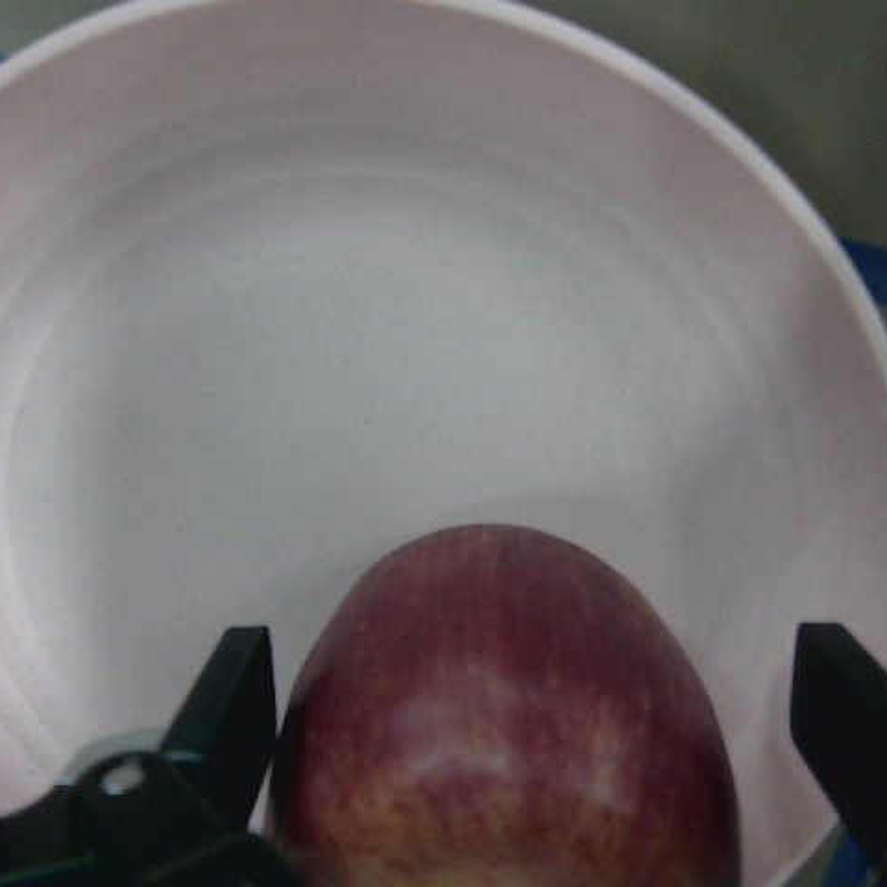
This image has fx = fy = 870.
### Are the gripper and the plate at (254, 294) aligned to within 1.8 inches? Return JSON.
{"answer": false}

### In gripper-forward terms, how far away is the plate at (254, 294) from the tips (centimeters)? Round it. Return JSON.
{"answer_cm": 1}

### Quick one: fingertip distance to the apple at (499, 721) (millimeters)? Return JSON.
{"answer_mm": 41}

